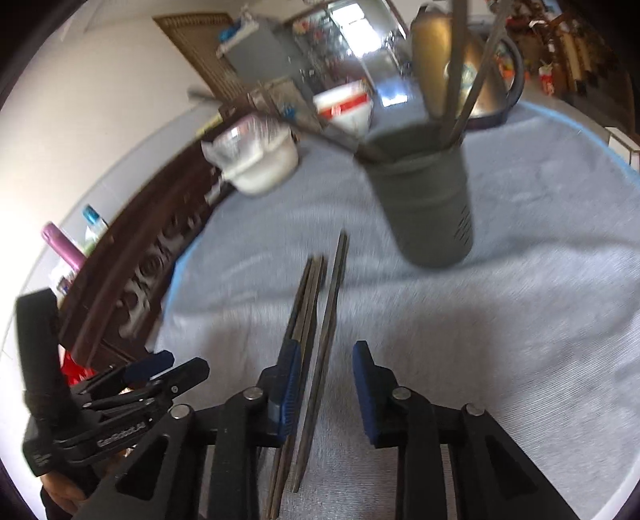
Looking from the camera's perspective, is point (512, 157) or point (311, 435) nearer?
point (311, 435)

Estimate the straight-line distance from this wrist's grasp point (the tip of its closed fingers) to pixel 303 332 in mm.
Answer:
86

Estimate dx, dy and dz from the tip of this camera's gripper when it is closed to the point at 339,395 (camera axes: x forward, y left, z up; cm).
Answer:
(4.0, -1.0, -4.7)

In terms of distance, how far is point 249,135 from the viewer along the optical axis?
39.4cm

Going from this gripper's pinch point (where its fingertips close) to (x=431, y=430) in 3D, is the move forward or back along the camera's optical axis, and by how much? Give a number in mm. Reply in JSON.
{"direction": "back", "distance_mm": 71}

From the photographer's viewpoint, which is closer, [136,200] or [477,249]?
[477,249]

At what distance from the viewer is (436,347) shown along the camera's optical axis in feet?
0.508

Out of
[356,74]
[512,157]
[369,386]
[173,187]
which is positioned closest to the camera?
[369,386]

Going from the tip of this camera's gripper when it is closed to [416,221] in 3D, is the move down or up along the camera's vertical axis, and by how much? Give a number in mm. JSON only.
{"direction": "up", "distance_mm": 76}

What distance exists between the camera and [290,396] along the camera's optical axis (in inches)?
3.06

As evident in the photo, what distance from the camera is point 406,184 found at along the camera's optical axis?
0.127 meters

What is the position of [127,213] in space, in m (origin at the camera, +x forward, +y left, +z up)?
(0.397, 0.434, 0.151)

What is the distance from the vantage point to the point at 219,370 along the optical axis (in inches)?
9.51

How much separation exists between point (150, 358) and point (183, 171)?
21.49 inches

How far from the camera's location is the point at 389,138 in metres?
0.159

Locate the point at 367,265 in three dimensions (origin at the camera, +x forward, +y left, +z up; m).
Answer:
(0.231, -0.041, 0.015)

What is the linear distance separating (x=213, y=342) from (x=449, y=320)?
10.14 inches

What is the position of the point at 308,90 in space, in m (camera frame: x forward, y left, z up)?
(2.102, 0.171, 2.114)

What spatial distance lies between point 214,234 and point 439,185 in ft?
1.589

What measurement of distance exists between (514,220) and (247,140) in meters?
0.448

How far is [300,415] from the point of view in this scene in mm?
172

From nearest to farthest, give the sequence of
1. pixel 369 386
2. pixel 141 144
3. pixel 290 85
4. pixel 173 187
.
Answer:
1. pixel 369 386
2. pixel 173 187
3. pixel 141 144
4. pixel 290 85

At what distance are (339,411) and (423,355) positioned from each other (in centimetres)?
7.2

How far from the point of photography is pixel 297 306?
0.234 metres

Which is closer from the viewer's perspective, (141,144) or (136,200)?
(136,200)

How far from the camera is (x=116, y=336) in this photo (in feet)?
1.189

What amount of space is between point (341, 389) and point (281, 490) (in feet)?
0.316
